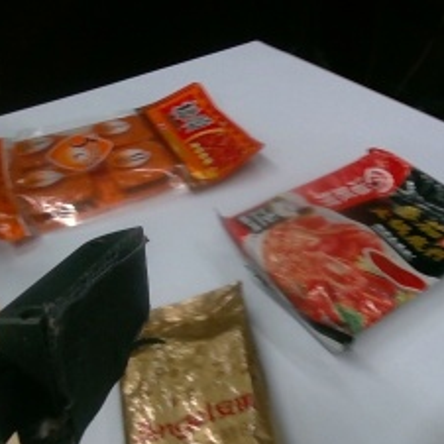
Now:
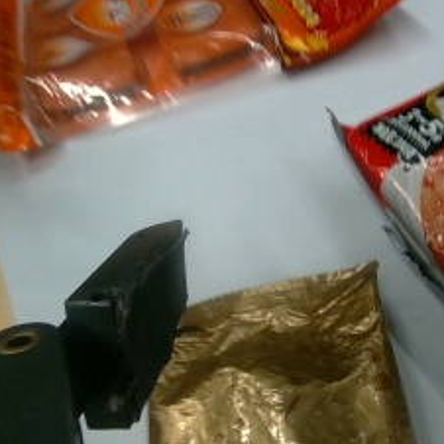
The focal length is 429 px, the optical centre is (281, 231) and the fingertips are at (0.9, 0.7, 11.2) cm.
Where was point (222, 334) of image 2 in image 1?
[157, 330]
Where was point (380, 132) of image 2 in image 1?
[242, 219]
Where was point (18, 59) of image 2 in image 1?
[6, 183]
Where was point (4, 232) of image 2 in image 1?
[0, 291]
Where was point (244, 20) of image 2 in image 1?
[165, 161]
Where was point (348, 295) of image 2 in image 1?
[227, 299]
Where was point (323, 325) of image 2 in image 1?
[214, 318]
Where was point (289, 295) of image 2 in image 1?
[195, 304]
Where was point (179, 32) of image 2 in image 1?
[122, 167]
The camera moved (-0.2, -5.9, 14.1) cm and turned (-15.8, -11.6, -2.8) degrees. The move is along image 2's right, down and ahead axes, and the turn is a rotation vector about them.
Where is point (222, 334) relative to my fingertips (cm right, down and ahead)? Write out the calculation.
Same point in image 1: (157, 330)
Lens distortion: small
Corrected for the turn = (157, 330) rotated by (15.8, 11.6, 2.8) degrees = (248, 205)
Shift in y = 205 - 334 = -129 px
Pixels from centre = 205 - 231 = -26 px
Depth = (focal length · move down - pixels from centre · move ahead) / shift = (429 · (-5.9) - (-26) · 14.1) / (-129) = (-2531.1 - (-366.6)) / (-129) = -2164.5 / (-129) = 16.8 cm
Right of the camera = (x - centre x) · depth / focal length = (222 - 281) · 16.8 / 429 = -2.3 cm
Down from the camera = (y - centre y) · depth / focal length = (334 - 231) · 16.8 / 429 = 4.0 cm
Offset = (right, down, depth) - fingertips = (-2.3, 4.0, 16.8) - (0.9, 0.7, 11.2) = (-3.2, 3.3, 5.6) cm
Would closing now pinch that exact spot? no
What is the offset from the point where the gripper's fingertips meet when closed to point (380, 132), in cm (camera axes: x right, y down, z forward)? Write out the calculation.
Same point in image 1: (242, 219)
Lens distortion: small
Corrected for the turn = (242, 219) rotated by (15.8, 11.6, 2.8) degrees = (334, 96)
Shift in x = 334 - 380 = -46 px
Pixels from centre = 334 - 281 = 53 px
Depth = (focal length · move right - pixels from centre · move ahead) / shift = (429 · (-0.2) - 53 · 14.1) / (-46) = (-85.8 - 747.3) / (-46) = -833.1 / (-46) = 18.1 cm
Right of the camera = (x - centre x) · depth / focal length = (380 - 281) · 18.1 / 429 = 4.2 cm
Down from the camera = (y - centre y) · depth / focal length = (132 - 231) · 18.1 / 429 = -4.2 cm
Offset = (right, down, depth) - fingertips = (4.2, -4.2, 18.1) - (0.9, 0.7, 11.2) = (3.3, -4.9, 6.9) cm
Would closing now pinch that exact spot? no
